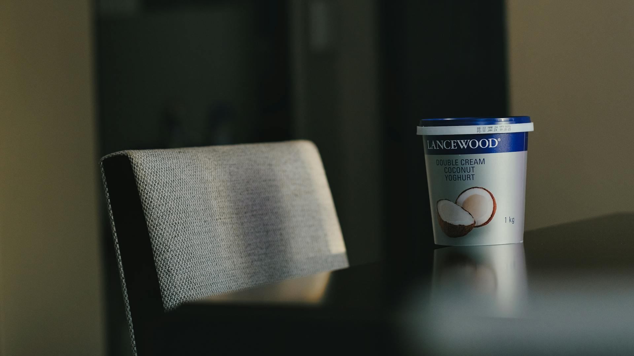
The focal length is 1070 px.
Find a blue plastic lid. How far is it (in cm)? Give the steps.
Pixel: (474, 121)
Endpoints: (418, 125), (530, 118)
Size in pixels = sqrt((530 - 418)^2 + (125 - 118)^2) = 112 px
Real size: about 12.5 cm
Distance from the camera = focal length * real size / size in pixels = 1070 * 12.5 / 112 = 119.4 cm
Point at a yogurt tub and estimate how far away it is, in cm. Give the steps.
Pixel: (476, 178)
Endpoints: (474, 117), (480, 244)
Size in pixels = sqrt((480 - 474)^2 + (244 - 117)^2) = 127 px
Real size: about 14.1 cm
Distance from the camera = focal length * real size / size in pixels = 1070 * 14.1 / 127 = 118.8 cm
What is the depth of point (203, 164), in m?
1.363
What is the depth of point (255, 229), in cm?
141.1
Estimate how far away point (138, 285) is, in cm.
127.8
